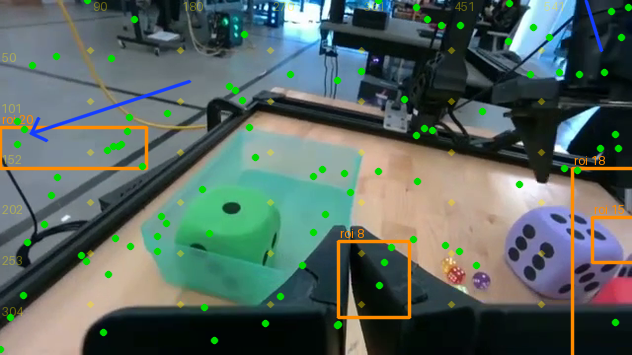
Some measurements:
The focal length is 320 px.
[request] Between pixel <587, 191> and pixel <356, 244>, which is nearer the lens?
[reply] pixel <356, 244>
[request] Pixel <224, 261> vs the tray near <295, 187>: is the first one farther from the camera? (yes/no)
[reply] no
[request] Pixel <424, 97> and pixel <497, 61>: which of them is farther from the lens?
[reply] pixel <497, 61>
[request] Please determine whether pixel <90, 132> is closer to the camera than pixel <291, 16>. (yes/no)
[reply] yes
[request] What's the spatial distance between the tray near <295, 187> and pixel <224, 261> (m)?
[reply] 0.225 m
